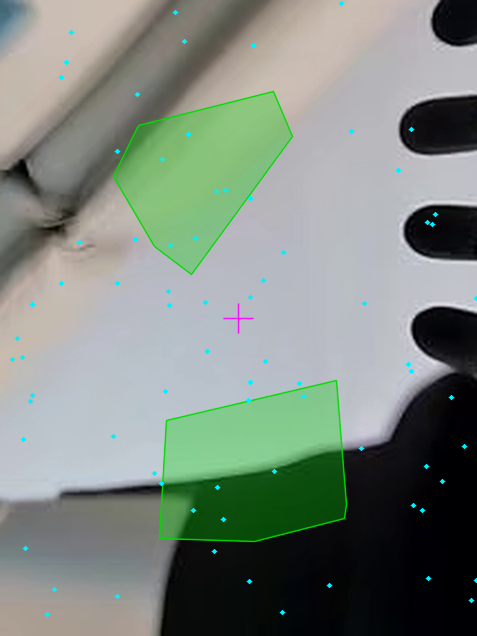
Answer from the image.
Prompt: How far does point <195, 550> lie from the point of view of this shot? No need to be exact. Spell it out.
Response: seven centimetres

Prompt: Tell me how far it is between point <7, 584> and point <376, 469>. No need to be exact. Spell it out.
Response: five centimetres

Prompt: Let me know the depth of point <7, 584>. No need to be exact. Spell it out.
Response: nine centimetres

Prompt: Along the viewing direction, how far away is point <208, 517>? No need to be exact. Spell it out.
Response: seven centimetres

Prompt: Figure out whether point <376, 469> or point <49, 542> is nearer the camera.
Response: point <376, 469>

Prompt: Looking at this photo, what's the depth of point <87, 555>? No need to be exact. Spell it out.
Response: eight centimetres

